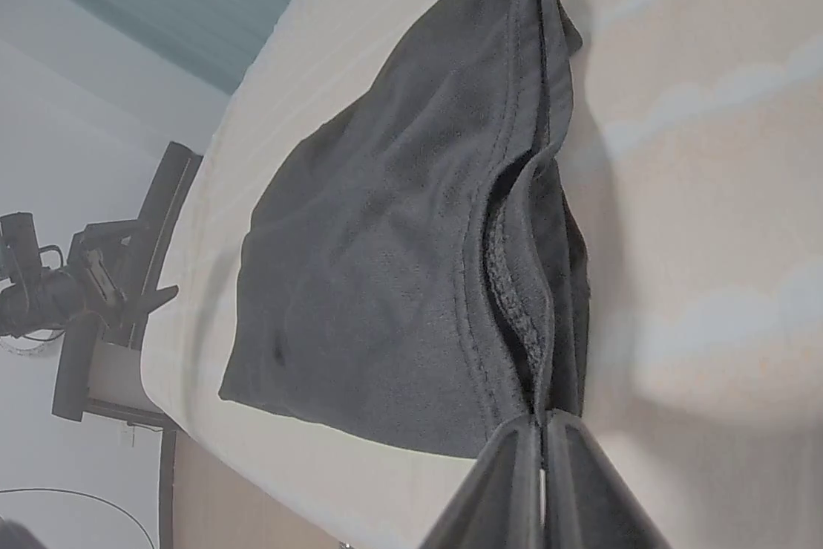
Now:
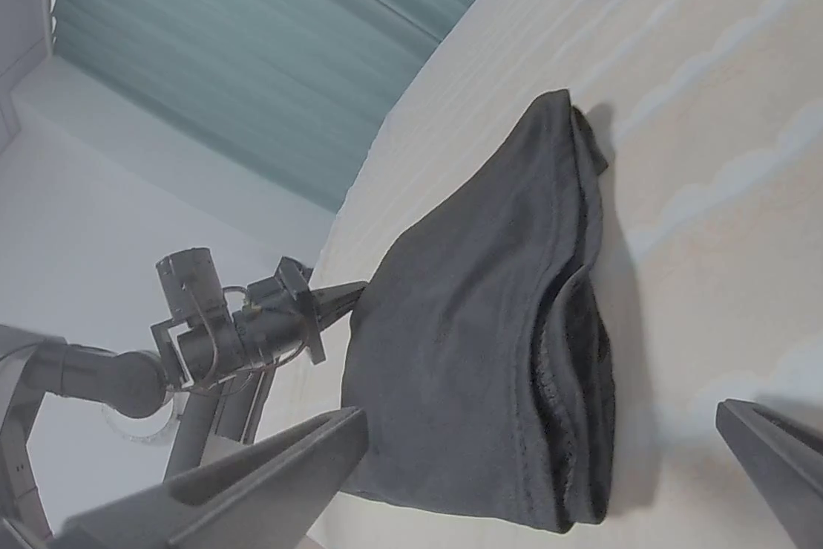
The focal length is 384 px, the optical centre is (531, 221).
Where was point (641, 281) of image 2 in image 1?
[622, 178]
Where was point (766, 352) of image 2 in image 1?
[769, 268]
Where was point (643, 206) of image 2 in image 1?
[626, 99]
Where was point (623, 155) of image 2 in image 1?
[603, 43]
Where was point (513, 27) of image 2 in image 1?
out of view
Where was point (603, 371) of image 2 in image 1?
[575, 273]
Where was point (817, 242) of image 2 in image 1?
out of view
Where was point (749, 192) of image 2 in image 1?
[755, 102]
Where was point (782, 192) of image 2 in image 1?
[792, 110]
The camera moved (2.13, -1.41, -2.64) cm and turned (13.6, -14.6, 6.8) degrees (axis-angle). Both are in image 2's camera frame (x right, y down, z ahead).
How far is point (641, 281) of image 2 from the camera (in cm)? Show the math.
Same point in image 1: (622, 178)
Lens distortion: small
Without the rotation = (622, 178) rotated by (-13.6, 14.6, -6.8) degrees = (734, 252)
Shift in x = 734 - 641 = 93 px
Pixels from centre = 734 - 531 = 203 px
Depth = (focal length · move right - pixels from centre · move ahead) / shift = (384 · 2.13 - 203 · (-2.64)) / 93 = (817.92 - (-535.92)) / 93 = 1353.84 / 93 = 14.6 cm
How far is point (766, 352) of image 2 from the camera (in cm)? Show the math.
Same point in image 1: (769, 268)
Lens distortion: too large to triangulate
Estimated depth ≈ 9.8 cm
